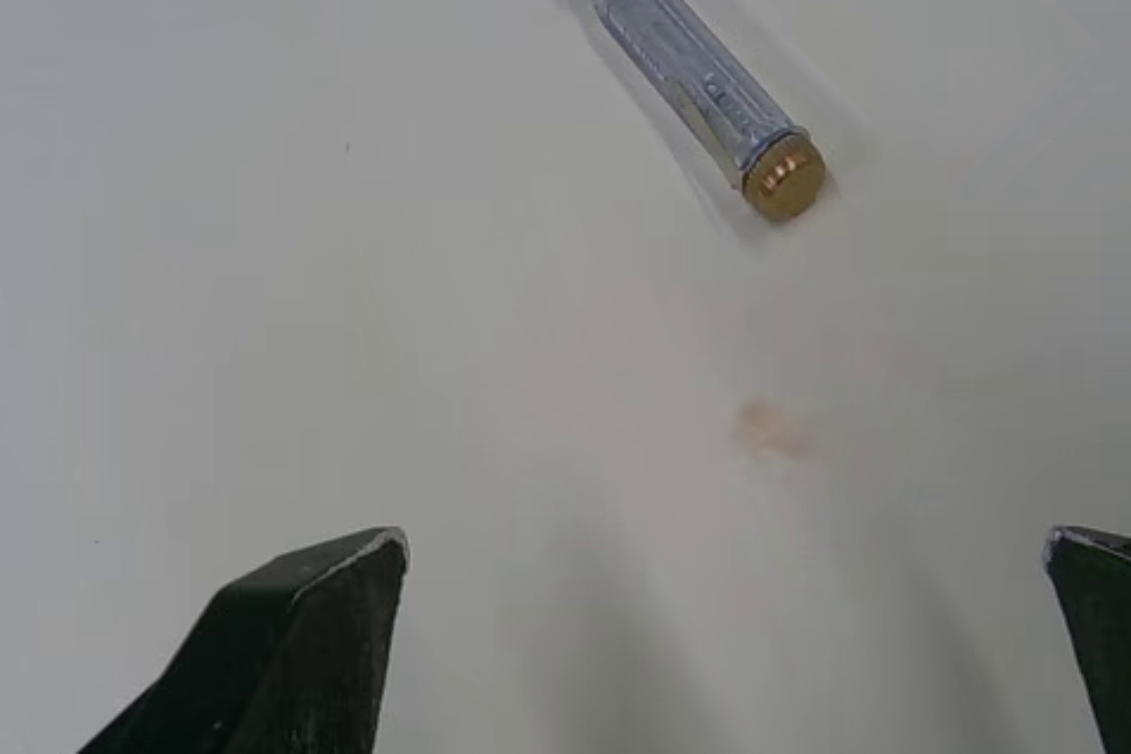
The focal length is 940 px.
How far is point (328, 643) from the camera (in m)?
0.078
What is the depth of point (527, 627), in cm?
14.4
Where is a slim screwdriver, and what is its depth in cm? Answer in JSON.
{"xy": [681, 67], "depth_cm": 15.6}
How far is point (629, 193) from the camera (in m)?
0.159
